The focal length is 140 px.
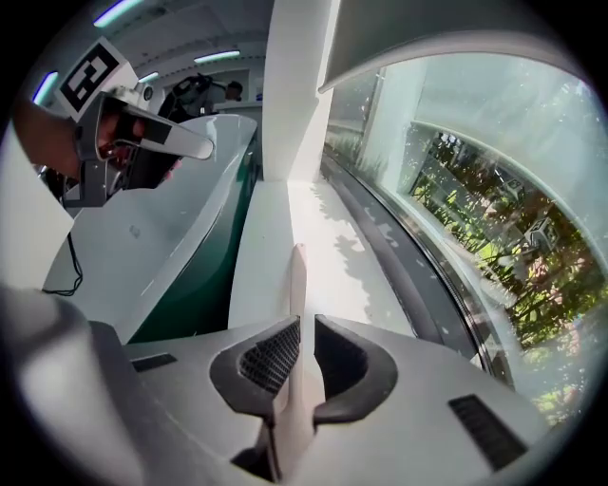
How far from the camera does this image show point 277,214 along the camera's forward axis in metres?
0.357

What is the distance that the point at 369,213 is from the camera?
320 mm

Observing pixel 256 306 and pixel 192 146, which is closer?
pixel 192 146

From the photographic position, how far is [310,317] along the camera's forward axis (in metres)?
0.193

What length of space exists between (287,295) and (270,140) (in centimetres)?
46.0

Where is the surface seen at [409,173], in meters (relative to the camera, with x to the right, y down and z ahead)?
(0.479, -0.326, 0.542)

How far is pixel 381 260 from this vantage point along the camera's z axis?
0.899 feet

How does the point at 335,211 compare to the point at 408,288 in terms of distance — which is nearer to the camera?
the point at 408,288

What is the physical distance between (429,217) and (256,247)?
0.634 meters

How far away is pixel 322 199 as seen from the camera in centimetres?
43.8

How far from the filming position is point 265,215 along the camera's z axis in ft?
1.134

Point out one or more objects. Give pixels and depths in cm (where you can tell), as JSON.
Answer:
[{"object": "white ledge", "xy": [332, 237], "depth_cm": 31.9}, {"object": "window", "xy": [475, 209]}]

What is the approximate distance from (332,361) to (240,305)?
16.1 cm

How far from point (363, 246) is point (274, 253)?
194 mm

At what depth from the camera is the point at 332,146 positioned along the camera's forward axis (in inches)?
35.28

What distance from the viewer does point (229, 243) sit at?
259 mm

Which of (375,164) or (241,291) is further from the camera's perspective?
(375,164)

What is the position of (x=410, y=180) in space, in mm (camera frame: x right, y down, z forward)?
(505, -304, 573)
